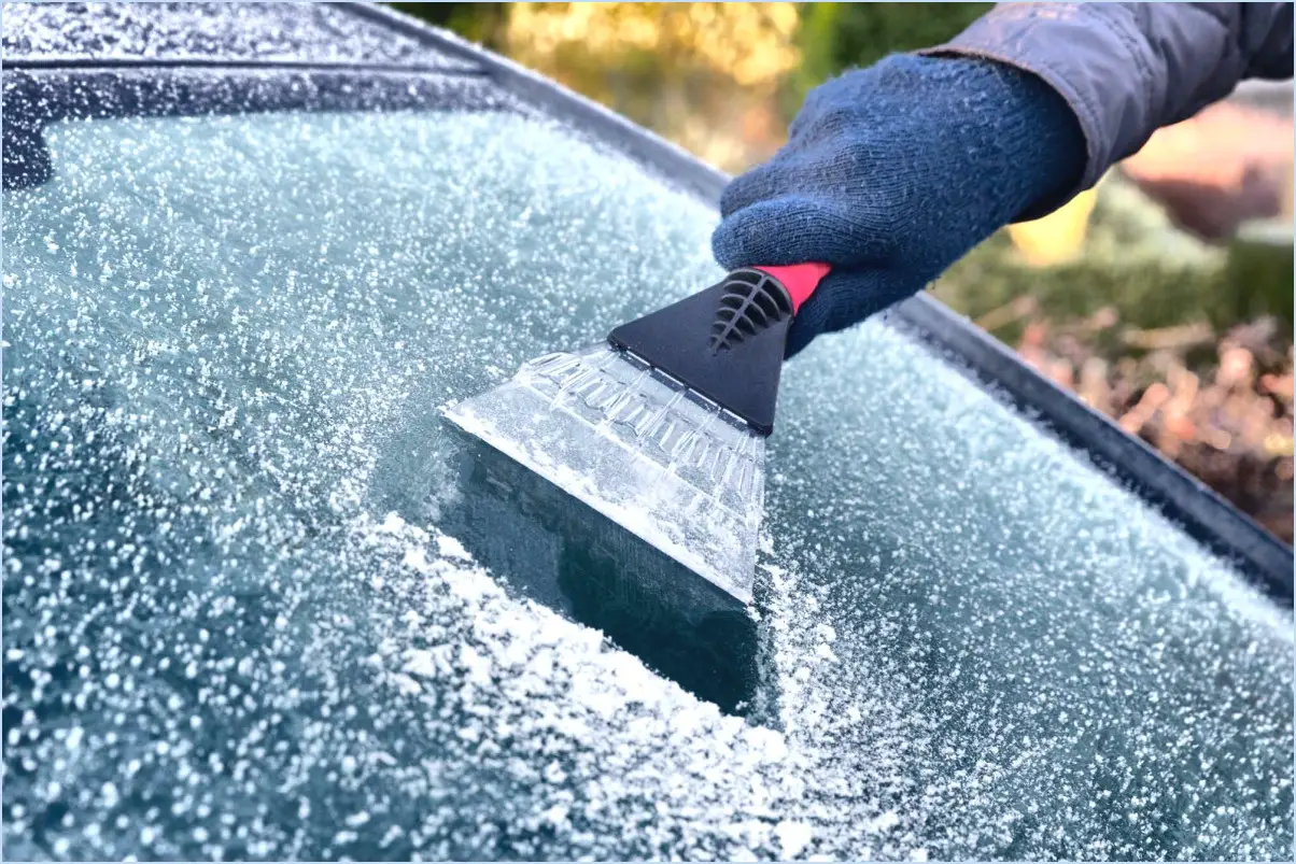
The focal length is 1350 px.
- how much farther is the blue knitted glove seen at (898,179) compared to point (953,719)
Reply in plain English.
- Estimated 8.5 cm.
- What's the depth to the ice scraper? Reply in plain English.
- It's roughly 40.6 cm from the lens.
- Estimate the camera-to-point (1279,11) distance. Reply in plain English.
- Depth: 58.3 cm.
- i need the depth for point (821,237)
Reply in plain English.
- Depth: 43.6 cm.
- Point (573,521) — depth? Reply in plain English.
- About 36.3 cm.
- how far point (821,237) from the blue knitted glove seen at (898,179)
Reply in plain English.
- The distance is about 3.7 cm.
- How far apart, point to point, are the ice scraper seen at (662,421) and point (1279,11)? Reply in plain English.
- Around 36.7 cm.
